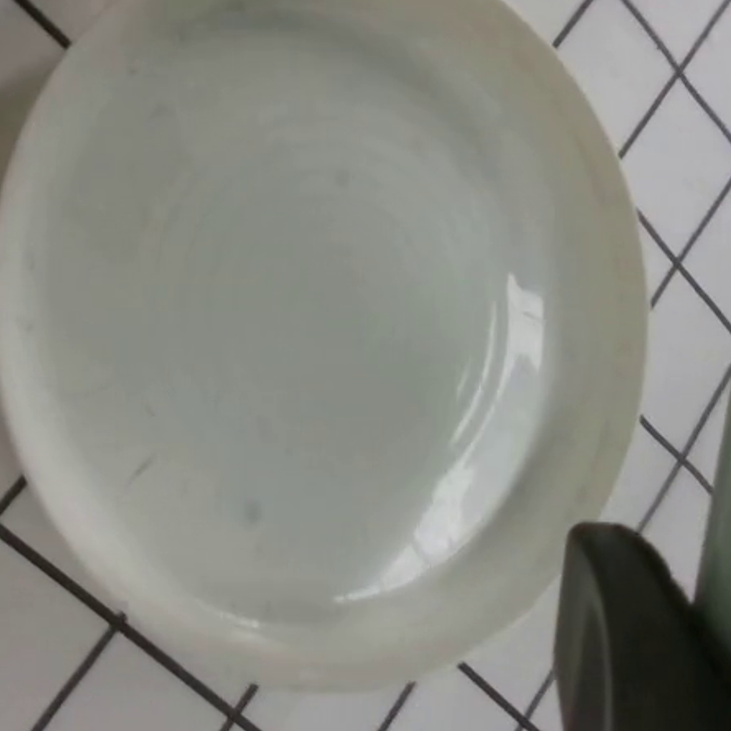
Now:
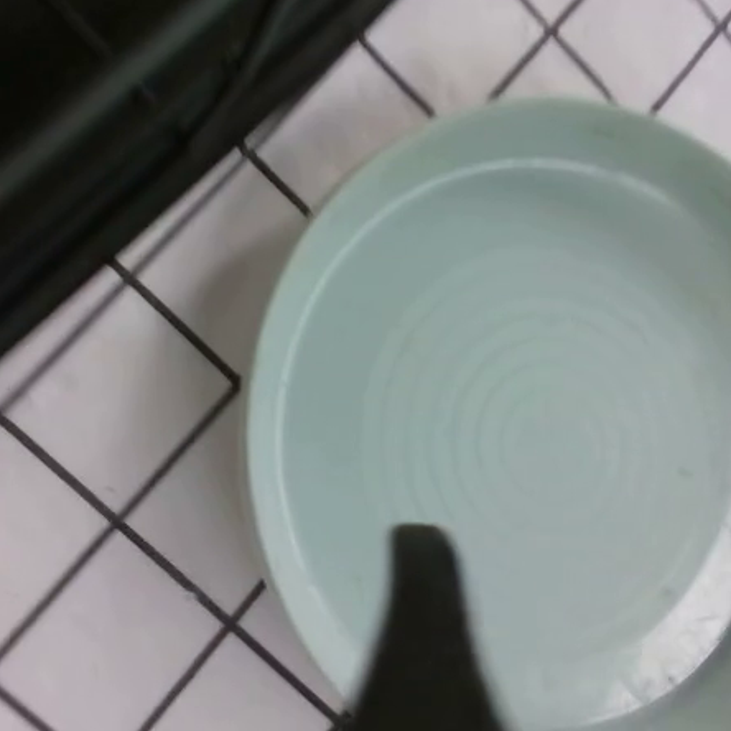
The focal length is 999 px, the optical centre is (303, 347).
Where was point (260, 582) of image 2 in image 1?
[24, 474]
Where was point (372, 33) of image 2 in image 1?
out of view
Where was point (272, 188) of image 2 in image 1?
[31, 22]
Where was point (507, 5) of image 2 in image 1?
out of view
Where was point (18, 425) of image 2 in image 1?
out of view
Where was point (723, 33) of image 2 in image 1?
out of view
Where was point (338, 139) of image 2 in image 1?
out of view
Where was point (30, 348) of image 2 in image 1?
out of view
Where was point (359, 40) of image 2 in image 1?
out of view
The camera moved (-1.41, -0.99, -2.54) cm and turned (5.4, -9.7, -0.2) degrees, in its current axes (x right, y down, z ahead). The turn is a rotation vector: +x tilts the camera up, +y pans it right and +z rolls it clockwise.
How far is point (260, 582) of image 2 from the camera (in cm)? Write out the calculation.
In image 1: (24, 474)
Lens distortion: small
Corrected for the turn = (24, 474) rotated by (-5.4, 9.7, 0.2) degrees = (196, 565)
Parallax in x = 196 - 260 = -64 px
Pixels from centre = 196 - 303 = -107 px
Depth = (focal length × move right - pixels from centre × move ahead) / parallax = (999 × (-1.41) - (-107) × (-2.54)) / (-64) = (-1408.59 - 271.78) / (-64) = -1680.37 / (-64) = 26.3 cm
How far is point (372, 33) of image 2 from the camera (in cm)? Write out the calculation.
In image 1: out of view, so can't triangulate
Depth by eye ≈ 29.4 cm
